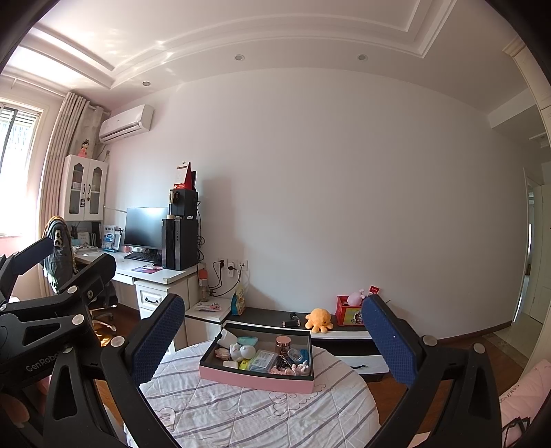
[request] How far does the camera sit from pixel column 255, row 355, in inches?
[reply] 20.6 inches
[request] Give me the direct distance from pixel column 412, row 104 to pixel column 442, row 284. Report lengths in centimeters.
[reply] 172.1 centimeters
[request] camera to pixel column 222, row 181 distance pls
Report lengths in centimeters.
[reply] 169.5 centimeters
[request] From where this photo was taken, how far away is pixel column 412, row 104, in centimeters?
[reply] 141.4 centimeters
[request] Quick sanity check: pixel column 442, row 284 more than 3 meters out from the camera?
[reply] no
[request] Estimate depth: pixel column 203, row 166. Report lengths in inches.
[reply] 67.7 inches
